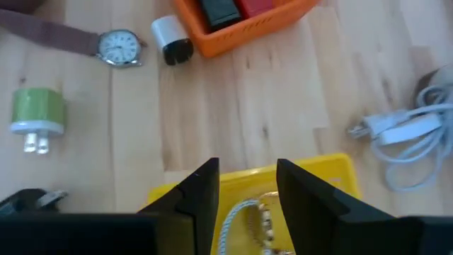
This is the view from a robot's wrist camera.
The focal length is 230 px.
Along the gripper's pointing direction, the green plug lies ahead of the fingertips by 3.2 inches.
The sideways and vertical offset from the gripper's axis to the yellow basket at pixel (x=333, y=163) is 2.9 inches to the right and 1.3 inches down.
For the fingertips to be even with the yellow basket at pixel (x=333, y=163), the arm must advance 2.5 inches.
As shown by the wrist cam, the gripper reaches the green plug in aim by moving up.
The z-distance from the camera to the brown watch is 8.8 inches.
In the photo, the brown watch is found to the left of the gripper.
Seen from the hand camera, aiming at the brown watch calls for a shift up.
